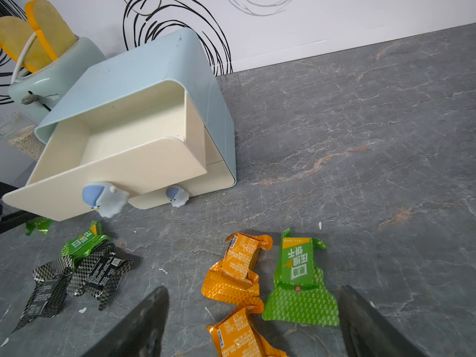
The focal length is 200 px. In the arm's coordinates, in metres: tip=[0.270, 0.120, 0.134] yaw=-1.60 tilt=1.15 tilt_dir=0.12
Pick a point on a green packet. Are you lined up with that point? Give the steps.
Green packet: pixel (299, 269)
Where the gripper would land, going straight down: (294, 317)
Gap right in the image ≈ 0.009 m
Gap up in the image ≈ 0.037 m
Image right, in the arm's axes = (cos(yaw), sin(yaw)) = (cos(-1.60), sin(-1.60)) = (-0.029, -1.000)
Image up, in the arm's axes = (-sin(yaw), cos(yaw)) = (1.000, -0.029)
Move = gap right × image right + gap up × image up = 0.009 × (-0.029, -1.000) + 0.037 × (1.000, -0.029) = (0.037, -0.010) m
Target = tip + move = (0.270, 0.120) + (0.037, -0.010) = (0.307, 0.110) m
Length of the move = √(0.037² + (-0.010)²) = 0.038 m
Lined up (within 0.02 m)? 0.038 ≥ 0.02, so no
